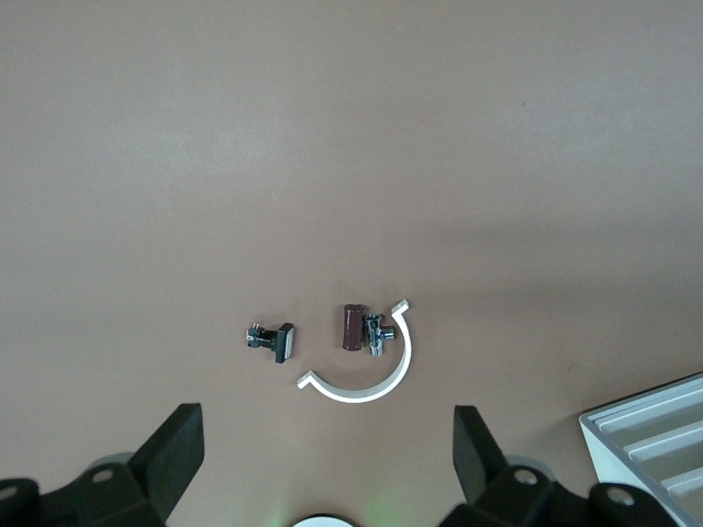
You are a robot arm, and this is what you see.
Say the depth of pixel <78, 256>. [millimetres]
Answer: Approx. 600 millimetres.
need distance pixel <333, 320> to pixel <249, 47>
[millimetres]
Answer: Approx. 380 millimetres.
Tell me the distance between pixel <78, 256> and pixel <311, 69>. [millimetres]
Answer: Approx. 416 millimetres.
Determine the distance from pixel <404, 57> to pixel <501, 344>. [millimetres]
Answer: Approx. 419 millimetres.
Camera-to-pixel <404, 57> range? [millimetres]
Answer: Approx. 545 millimetres.
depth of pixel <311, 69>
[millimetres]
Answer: Approx. 548 millimetres.
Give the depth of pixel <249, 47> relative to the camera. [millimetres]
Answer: Approx. 543 millimetres.
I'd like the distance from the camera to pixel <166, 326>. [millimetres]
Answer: Approx. 621 millimetres.
